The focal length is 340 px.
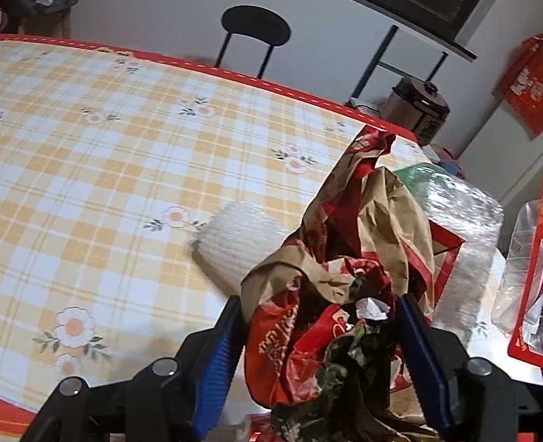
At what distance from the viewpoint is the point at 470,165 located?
5.578 ft

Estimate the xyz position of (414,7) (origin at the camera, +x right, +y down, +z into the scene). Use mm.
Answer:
(677, -1079, 1320)

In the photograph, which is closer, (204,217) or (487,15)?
(204,217)

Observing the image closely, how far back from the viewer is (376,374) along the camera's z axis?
0.097 m

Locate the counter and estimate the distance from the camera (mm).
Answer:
(50, 176), 335 mm

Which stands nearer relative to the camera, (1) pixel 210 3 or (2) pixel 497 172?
(1) pixel 210 3

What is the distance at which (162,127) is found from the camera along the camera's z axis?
17.93 inches

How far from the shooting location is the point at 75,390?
0.209 feet

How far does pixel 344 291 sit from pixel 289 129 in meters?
0.488

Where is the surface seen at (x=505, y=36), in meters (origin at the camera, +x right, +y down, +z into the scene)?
(1.224, -1.021, 1.284)

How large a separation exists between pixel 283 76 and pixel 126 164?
1245mm

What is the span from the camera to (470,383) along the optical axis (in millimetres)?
61

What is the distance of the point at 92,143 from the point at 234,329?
394mm

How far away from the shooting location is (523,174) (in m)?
1.334

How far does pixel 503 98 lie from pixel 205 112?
1806 millimetres

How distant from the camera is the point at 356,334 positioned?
0.326ft

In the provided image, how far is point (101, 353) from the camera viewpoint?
0.242 m
